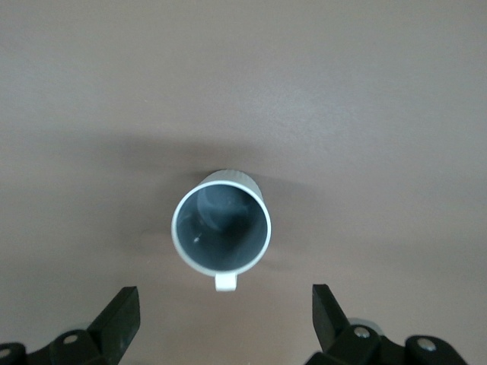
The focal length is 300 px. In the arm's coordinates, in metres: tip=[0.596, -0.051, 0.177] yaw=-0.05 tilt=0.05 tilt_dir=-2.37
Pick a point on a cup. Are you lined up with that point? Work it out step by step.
Cup: pixel (221, 226)
Going straight down, the gripper lands at: (239, 212)
Error right in the picture ≈ -0.021 m
Error up in the picture ≈ -0.016 m
Picture right, in the arm's axes = (cos(yaw), sin(yaw)) = (cos(-0.05), sin(-0.05)) = (0.999, -0.050)
Picture up, in the arm's axes = (-sin(yaw), cos(yaw)) = (0.050, 0.999)
Move = error right × picture right + error up × picture up = -0.021 × (0.999, -0.050) + (-0.016) × (0.050, 0.999) = (-0.022, -0.015) m
New position = tip + move = (0.596, -0.051) + (-0.022, -0.015) = (0.574, -0.066) m
Length of the move = √((-0.022)² + (-0.015)²) = 0.027 m
Lined up (within 0.02 m)? 0.027 ≥ 0.02, so no
